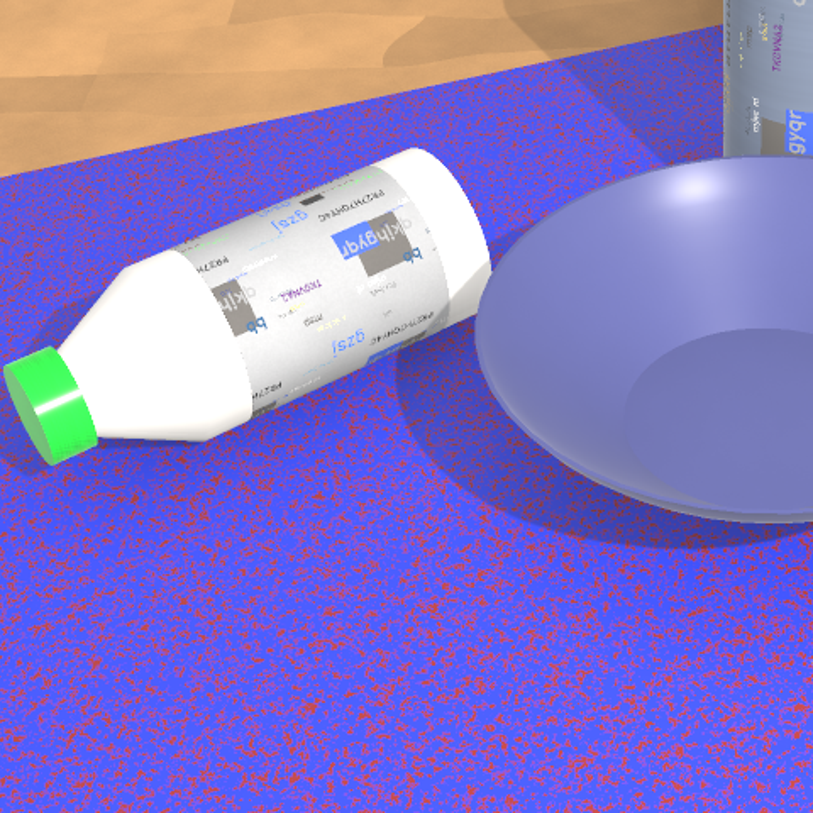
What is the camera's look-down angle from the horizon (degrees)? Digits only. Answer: 39
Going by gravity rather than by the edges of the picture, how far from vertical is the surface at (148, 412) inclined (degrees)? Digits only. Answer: 2
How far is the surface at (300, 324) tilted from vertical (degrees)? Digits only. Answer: 21
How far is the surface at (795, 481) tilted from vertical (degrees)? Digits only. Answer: 90
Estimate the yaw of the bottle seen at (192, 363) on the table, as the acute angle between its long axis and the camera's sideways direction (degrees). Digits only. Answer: 31
